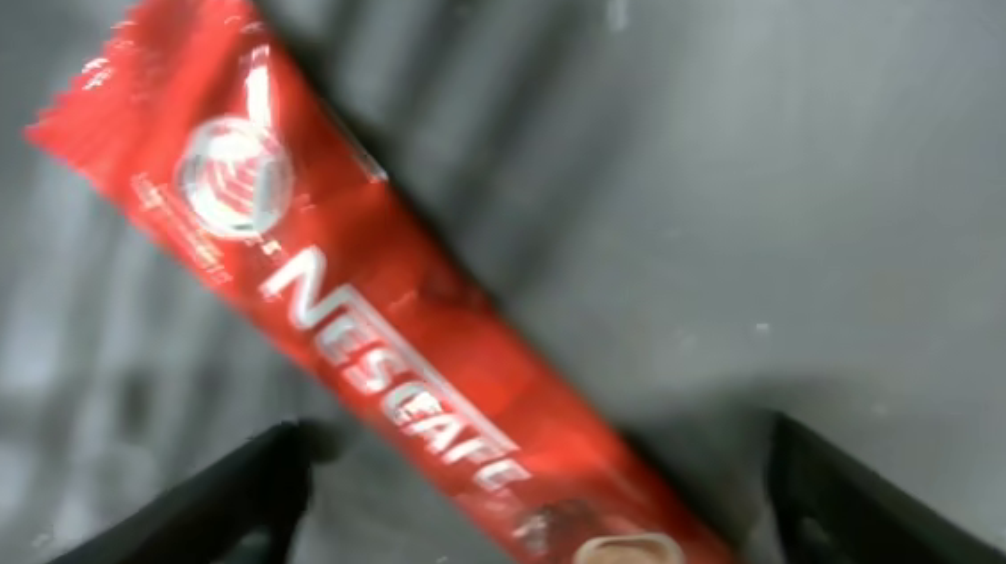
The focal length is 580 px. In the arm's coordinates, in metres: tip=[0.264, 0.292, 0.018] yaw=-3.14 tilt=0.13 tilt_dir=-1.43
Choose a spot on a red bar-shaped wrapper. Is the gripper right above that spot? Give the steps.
Red bar-shaped wrapper: at (187, 121)
Where the gripper would land: (532, 452)
Gap right in the picture: about -0.044 m
Gap up in the picture: about 0.054 m
Picture right, in the arm's axes = (cos(yaw), sin(yaw)) = (cos(-3.14), sin(-3.14)) = (-1.000, -0.002)
Picture up, in the arm's axes = (-sin(yaw), cos(yaw)) = (0.002, -1.000)
Move = gap right * picture right + gap up * picture up = -0.044 * (-1.000, -0.002) + 0.054 * (0.002, -1.000) = (0.044, -0.054) m
Target = tip + move = (0.264, 0.292) + (0.044, -0.054) = (0.308, 0.238) m
Distance to move = sqrt(0.044^2 + (-0.054)^2) = 0.070 m
Lined up (within 0.02 m)? 0.070 >= 0.02, so no
